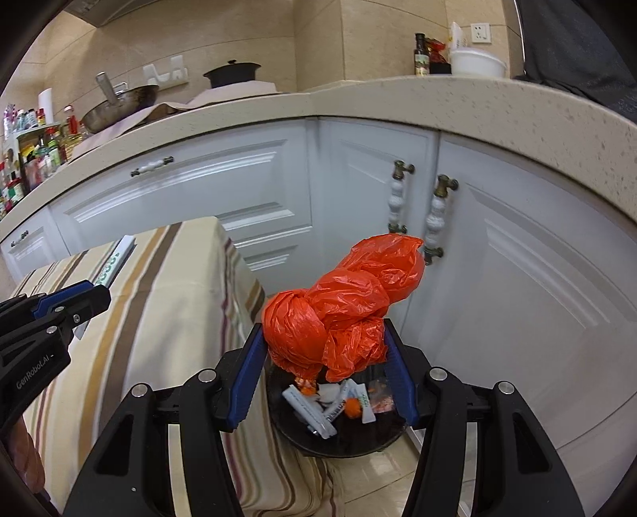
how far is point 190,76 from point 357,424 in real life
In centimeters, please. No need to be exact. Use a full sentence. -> The straight-line distance between point 357,424 and point 190,76 is 133 centimeters.
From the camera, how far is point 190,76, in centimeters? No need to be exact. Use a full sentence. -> The distance from the camera to point 190,76 is 70 centimeters.
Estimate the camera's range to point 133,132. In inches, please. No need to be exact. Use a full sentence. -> In camera coordinates, point 133,132 has a depth of 14 inches.
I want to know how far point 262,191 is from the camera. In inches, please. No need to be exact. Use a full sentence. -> The distance from the camera to point 262,191 is 24 inches.
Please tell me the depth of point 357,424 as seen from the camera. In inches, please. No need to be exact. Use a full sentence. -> Measured from the camera, point 357,424 is 15 inches away.
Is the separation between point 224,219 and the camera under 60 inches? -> yes
